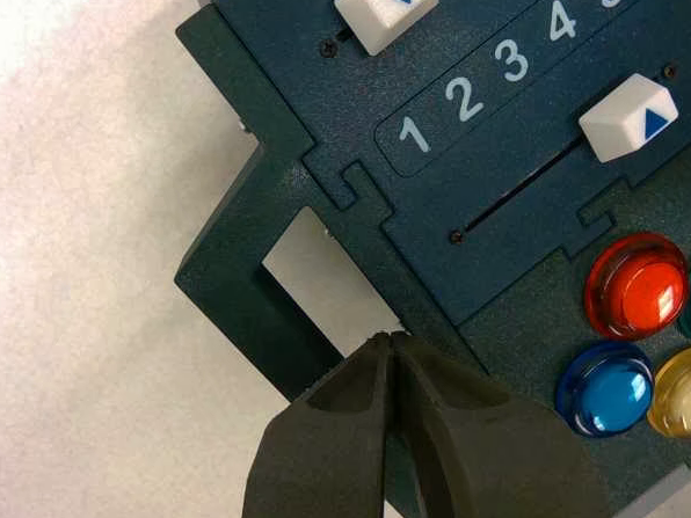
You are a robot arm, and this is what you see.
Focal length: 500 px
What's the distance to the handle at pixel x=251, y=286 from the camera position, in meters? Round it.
0.12
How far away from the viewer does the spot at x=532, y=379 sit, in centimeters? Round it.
15
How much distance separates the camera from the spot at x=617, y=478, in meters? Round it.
0.17
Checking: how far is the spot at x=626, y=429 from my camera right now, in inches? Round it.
6
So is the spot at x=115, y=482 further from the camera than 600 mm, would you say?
no
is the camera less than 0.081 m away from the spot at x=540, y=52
no
